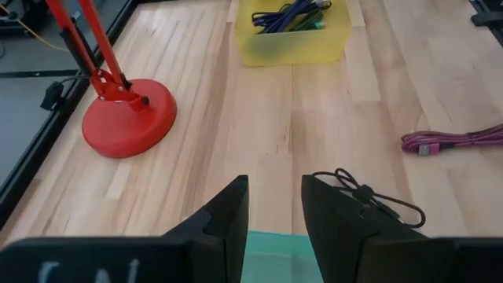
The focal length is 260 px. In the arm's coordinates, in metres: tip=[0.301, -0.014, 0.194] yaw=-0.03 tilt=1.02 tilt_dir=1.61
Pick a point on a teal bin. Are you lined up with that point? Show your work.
Teal bin: at (280, 259)
Spot straight below the gripper: (287, 280)
Offset right in the image ≈ -0.006 m
Offset up in the image ≈ 0.020 m
Image right, in the arm's axes = (cos(yaw), sin(yaw)) = (cos(-0.03), sin(-0.03)) = (1.000, -0.030)
Image up, in the arm's axes = (-sin(yaw), cos(yaw)) = (0.030, 1.000)
Move = offset right × image right + offset up × image up = -0.006 × (1.000, -0.030) + 0.020 × (0.030, 1.000) = (-0.005, 0.020) m
Goal = tip + move = (0.301, -0.014) + (-0.005, 0.020) = (0.296, 0.006) m
Distance to move = √((-0.005)² + 0.020²) = 0.021 m
Lined up (within 0.02 m)? 0.021 ≥ 0.02, so no
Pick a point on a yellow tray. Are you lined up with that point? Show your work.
Yellow tray: at (310, 46)
Spot straight below the gripper: (287, 280)
Offset right in the image ≈ 0.065 m
Offset up in the image ≈ 0.324 m
Image right, in the arm's axes = (cos(yaw), sin(yaw)) = (cos(-0.03), sin(-0.03)) = (1.000, -0.030)
Image up, in the arm's axes = (-sin(yaw), cos(yaw)) = (0.030, 1.000)
Move = offset right × image right + offset up × image up = 0.065 × (1.000, -0.030) + 0.324 × (0.030, 1.000) = (0.075, 0.322) m
Goal = tip + move = (0.301, -0.014) + (0.075, 0.322) = (0.376, 0.308) m
Distance to move = √(0.075² + 0.322²) = 0.331 m
Lined up (within 0.02 m)? 0.331 ≥ 0.02, so no
